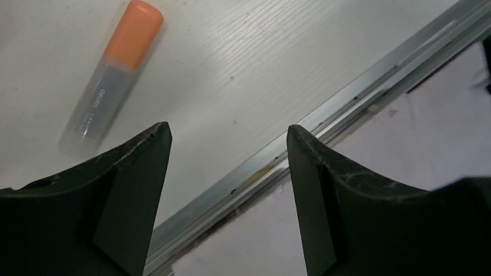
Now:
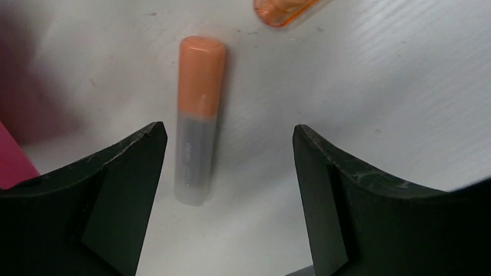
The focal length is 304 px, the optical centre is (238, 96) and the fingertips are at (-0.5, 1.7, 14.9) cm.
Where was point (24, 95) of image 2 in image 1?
out of view
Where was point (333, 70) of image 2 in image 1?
[205, 28]
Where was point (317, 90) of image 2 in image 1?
[193, 44]
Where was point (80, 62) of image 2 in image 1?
out of view
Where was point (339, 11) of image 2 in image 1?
out of view
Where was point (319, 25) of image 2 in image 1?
out of view
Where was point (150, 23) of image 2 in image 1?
out of view
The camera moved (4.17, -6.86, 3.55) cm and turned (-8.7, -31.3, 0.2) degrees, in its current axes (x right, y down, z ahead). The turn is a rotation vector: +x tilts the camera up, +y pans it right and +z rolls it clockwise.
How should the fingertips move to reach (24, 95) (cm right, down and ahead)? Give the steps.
Same point in image 1: out of view, so can't triangulate
Estimated depth ≈ 21.6 cm
Right of the camera ≈ -15.5 cm
Down from the camera ≈ -0.1 cm
Offset = (right, down, depth) − fingertips = (-15.5, -0.1, 21.6) − (-0.5, 1.7, 14.9) = (-15.0, -1.8, 6.7) cm
Would the fingertips close on that exact spot? no
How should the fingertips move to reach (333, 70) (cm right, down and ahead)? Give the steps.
Same point in image 1: (205, 28)
Lens distortion: small
Without the rotation = (205, 28) rotated by (8.7, 31.3, -0.2) degrees = (383, -34)
Disparity in y = -34 − 70 = -104 px
Pixels from centre = -34 − 96 = -130 px
Depth = (focal length × move down − pixels from centre × move ahead) ÷ disparity = (304 × (-6.86) − (-130) × 3.55) ÷ (-104) = (-2085.44 − (-461.5)) ÷ (-104) = -1623.94 ÷ (-104) = 15.6 cm
Right of the camera = (x − centre x) × depth ÷ focal length = (333 − 238) × 15.6 ÷ 304 = 4.9 cm
Down from the camera = (y − centre y) × depth ÷ focal length = (70 − 96) × 15.6 ÷ 304 = -1.3 cm
Offset = (right, down, depth) − fingertips = (4.9, -1.3, 15.6) − (-0.5, 1.7, 14.9) = (5.4, -3.0, 0.7) cm
Would the fingertips close on that exact spot? no
